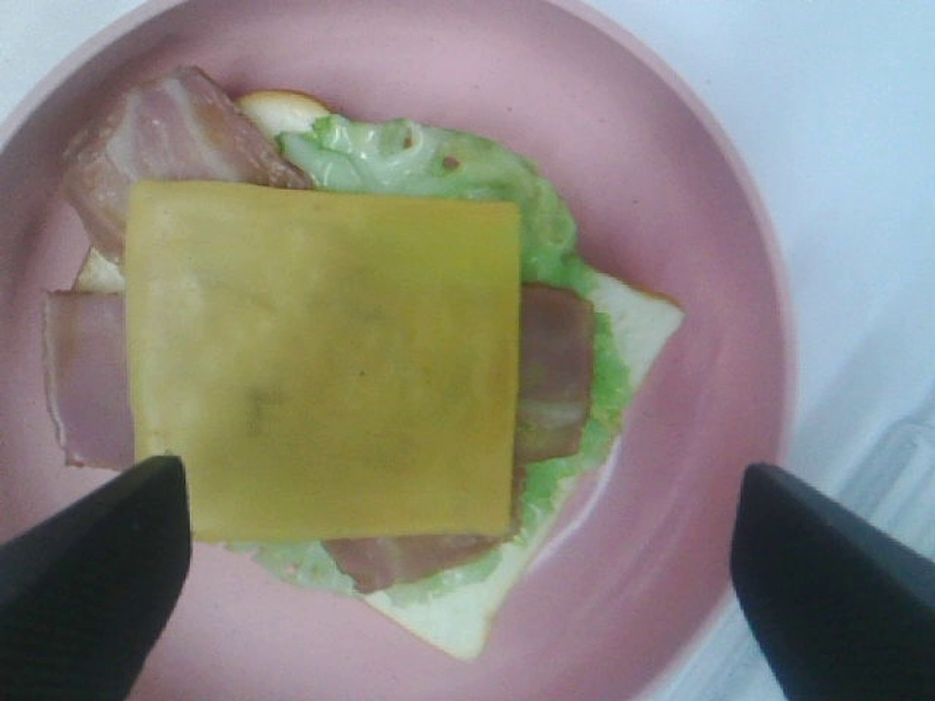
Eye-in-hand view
How far and in which direction is the yellow cheese slice from the gripper's fingertips? Give it as x, y, z in m using camera axes x right, y up, z forward.
(-0.031, 0.028, 0.037)

Taking the point where the gripper's fingers meet when closed as the origin, give the x, y, z location of the bacon strip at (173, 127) in m along the camera axes, x right, y up, z forward.
(-0.064, 0.074, 0.038)

